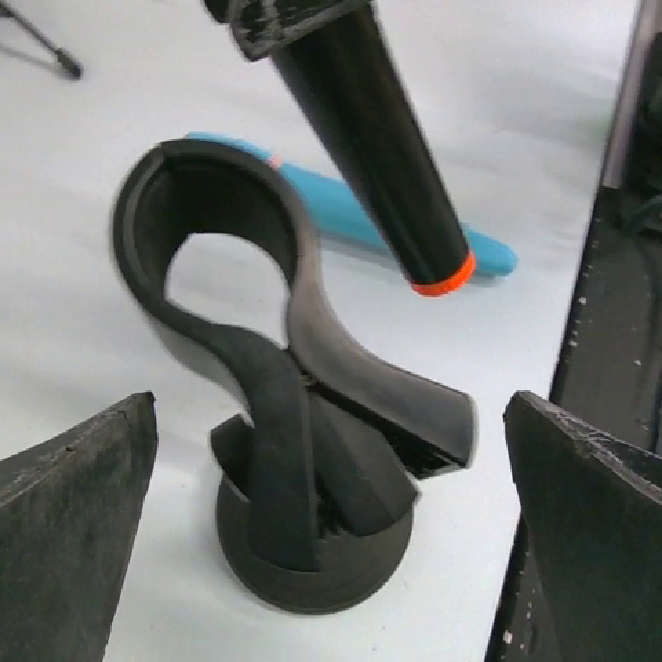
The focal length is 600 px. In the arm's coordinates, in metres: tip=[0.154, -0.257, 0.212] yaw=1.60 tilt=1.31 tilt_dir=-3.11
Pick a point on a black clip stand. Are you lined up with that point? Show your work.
Black clip stand: pixel (299, 414)
Spot straight below the gripper: (330, 407)
Gap right in the image ≈ -0.006 m
Gap up in the image ≈ -0.010 m
Image right, in the arm's axes = (cos(yaw), sin(yaw)) = (cos(1.60), sin(1.60)) = (-0.029, 1.000)
Image up, in the arm's axes = (-sin(yaw), cos(yaw)) = (-1.000, -0.029)
Move = gap right · image right + gap up · image up = -0.006 · (-0.029, 1.000) + (-0.010) · (-1.000, -0.029) = (0.010, -0.006) m
Goal = tip + move = (0.154, -0.257) + (0.010, -0.006) = (0.164, -0.263) m
Distance to move = √(0.010² + (-0.006)²) = 0.012 m
Lined up (within 0.02 m)? 0.012 < 0.02, so yes
